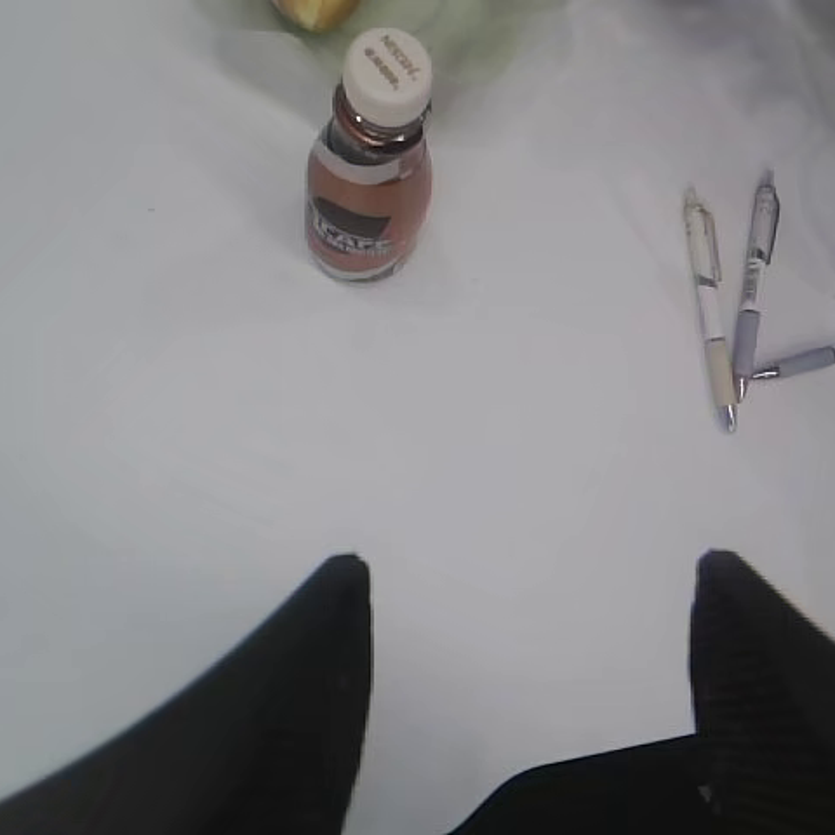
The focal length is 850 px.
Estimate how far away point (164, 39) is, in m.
0.46
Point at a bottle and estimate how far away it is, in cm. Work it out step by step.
Location: (367, 164)
Opposite edges: (312, 153), (429, 155)
Size in pixels = √((429 − 312)² + (155 − 153)²) = 117 px
Real size ≈ 5.0 cm
Distance = focal length × real size ÷ size in pixels = 850 × 5.0 ÷ 117 = 36.3 cm
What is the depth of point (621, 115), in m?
0.52
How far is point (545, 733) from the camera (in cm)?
43.7
